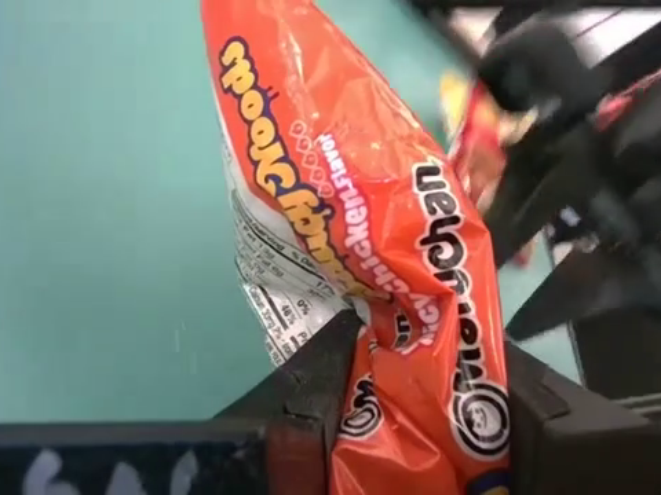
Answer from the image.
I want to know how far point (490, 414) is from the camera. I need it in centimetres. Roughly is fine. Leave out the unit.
7
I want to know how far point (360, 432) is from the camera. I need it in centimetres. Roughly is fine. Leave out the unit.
7
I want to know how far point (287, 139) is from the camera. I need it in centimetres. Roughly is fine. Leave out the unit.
8
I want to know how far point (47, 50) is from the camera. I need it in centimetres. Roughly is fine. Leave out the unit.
17
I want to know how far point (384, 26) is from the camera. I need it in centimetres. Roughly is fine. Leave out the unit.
39
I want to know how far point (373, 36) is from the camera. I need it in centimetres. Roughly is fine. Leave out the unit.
37
